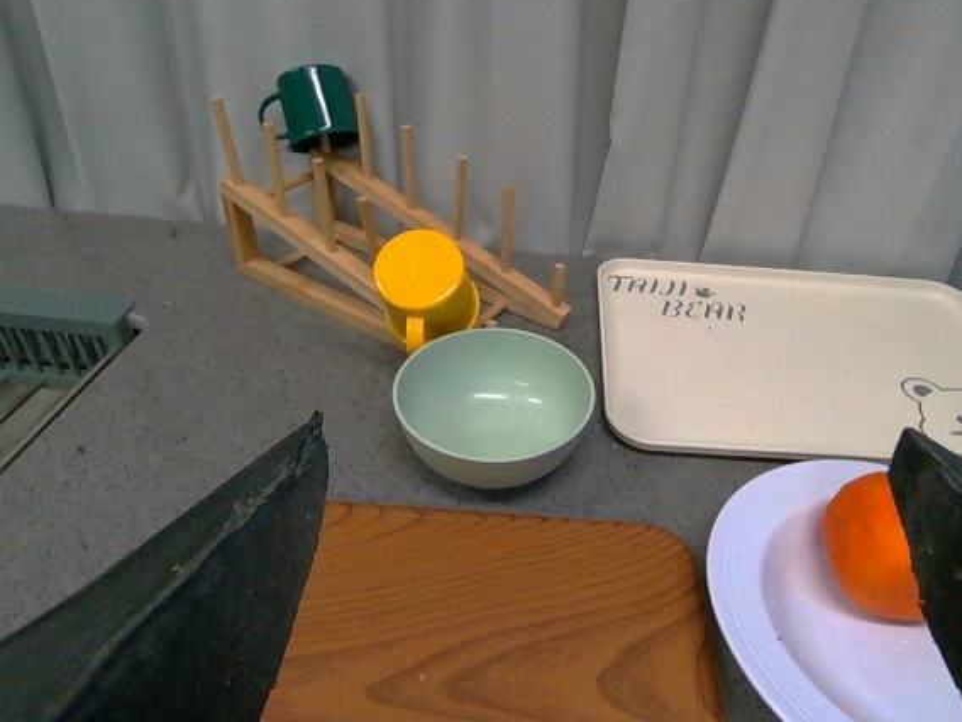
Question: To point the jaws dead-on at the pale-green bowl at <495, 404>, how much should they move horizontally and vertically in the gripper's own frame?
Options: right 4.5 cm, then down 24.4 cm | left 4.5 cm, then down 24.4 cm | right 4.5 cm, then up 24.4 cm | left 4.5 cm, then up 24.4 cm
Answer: left 4.5 cm, then down 24.4 cm

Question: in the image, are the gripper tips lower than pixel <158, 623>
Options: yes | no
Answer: no

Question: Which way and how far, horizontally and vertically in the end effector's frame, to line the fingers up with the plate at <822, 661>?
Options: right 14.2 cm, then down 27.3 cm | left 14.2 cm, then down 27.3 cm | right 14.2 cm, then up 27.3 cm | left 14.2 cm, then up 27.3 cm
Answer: right 14.2 cm, then down 27.3 cm

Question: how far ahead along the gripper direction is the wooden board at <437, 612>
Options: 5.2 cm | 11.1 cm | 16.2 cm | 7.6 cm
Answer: 16.2 cm

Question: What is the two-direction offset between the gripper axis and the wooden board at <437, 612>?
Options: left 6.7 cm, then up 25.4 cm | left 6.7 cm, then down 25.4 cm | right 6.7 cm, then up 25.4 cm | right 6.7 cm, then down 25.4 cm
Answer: left 6.7 cm, then down 25.4 cm

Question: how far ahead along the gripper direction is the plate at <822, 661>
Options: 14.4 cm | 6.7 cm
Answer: 14.4 cm

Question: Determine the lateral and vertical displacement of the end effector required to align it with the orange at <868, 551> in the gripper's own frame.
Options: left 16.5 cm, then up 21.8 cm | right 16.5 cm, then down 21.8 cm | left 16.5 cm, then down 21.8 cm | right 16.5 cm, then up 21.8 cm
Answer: right 16.5 cm, then down 21.8 cm

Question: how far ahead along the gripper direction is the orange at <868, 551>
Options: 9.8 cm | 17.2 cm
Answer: 17.2 cm

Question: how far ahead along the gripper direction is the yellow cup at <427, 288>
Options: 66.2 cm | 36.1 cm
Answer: 36.1 cm

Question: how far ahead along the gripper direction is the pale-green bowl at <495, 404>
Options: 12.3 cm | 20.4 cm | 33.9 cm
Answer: 33.9 cm

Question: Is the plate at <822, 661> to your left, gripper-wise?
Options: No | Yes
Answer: No

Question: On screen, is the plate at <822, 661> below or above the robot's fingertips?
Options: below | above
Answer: below

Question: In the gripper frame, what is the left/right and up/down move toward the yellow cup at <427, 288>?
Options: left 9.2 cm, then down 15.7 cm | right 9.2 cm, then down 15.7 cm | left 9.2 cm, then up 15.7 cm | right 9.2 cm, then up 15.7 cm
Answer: left 9.2 cm, then down 15.7 cm

